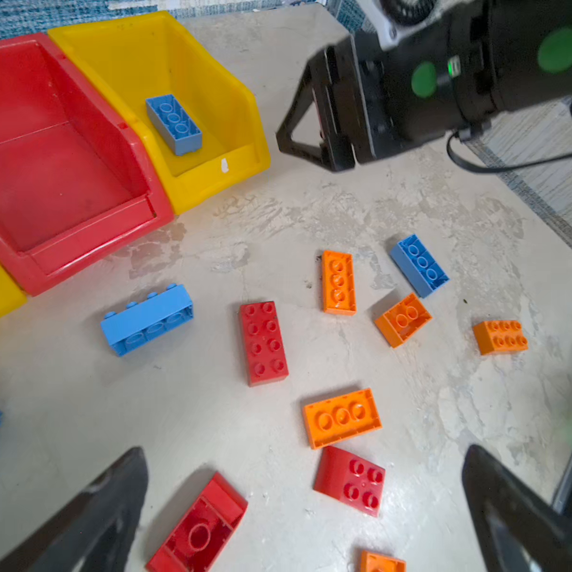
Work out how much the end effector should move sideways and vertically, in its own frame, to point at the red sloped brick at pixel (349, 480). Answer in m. 0.033 m to the right, then 0.150 m down
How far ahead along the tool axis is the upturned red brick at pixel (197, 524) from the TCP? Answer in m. 0.053 m
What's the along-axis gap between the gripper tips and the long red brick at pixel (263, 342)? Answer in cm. 15.6 cm
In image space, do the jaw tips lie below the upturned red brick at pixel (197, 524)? no
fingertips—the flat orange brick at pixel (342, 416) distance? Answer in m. 0.189 m
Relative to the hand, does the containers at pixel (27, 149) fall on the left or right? left
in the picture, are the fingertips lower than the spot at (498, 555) no
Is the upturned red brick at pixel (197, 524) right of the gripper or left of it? left
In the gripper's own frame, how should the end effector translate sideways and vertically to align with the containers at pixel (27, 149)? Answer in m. 0.262 m to the left, then 0.053 m up
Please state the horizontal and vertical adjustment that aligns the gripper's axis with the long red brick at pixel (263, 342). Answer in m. 0.036 m to the left, then 0.080 m down
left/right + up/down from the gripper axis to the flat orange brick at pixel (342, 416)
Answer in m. 0.030 m to the right, then 0.134 m down
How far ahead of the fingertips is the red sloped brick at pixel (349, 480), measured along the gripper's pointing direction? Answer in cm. 8.9 cm
